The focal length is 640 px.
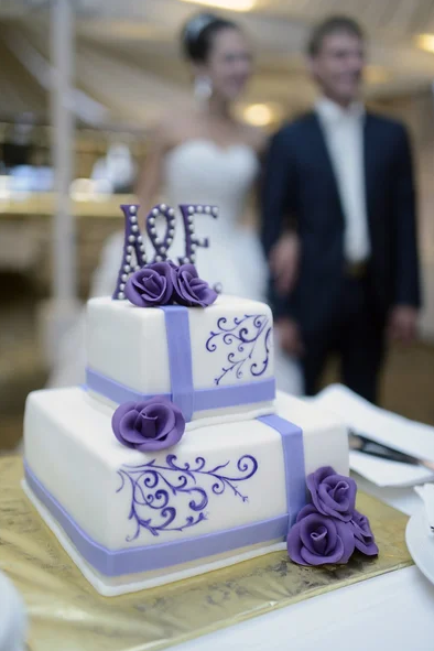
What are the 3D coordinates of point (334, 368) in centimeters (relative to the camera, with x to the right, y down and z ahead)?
(99, 36, 537)

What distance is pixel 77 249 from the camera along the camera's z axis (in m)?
7.12

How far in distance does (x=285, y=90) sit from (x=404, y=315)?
20.0 feet

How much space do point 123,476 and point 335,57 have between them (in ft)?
5.86

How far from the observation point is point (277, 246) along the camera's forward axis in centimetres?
208

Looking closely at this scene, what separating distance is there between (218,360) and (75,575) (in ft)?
1.13

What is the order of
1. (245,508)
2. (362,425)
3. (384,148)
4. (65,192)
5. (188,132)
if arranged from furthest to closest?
1. (65,192)
2. (188,132)
3. (384,148)
4. (362,425)
5. (245,508)

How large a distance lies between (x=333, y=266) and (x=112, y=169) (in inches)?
250

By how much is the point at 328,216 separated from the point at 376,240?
0.19 m

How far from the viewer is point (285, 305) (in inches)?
82.8

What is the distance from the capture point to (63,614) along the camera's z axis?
2.37 ft

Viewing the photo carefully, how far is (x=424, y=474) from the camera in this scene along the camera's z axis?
3.67ft

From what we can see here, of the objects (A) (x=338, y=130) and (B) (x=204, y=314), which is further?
(A) (x=338, y=130)

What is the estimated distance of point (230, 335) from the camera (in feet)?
3.07

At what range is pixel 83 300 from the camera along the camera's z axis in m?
6.72

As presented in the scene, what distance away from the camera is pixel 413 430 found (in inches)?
54.7

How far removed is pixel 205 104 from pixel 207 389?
1.91m

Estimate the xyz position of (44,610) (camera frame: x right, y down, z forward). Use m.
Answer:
(-0.20, 0.33, 0.73)

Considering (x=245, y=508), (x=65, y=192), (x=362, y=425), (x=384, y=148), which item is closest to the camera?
(x=245, y=508)

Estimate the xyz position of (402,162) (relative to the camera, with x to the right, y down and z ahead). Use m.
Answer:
(0.63, -0.55, 2.16)

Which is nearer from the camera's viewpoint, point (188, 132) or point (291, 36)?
point (188, 132)

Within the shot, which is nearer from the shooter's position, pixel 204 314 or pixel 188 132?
pixel 204 314

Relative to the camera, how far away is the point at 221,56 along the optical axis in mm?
2263
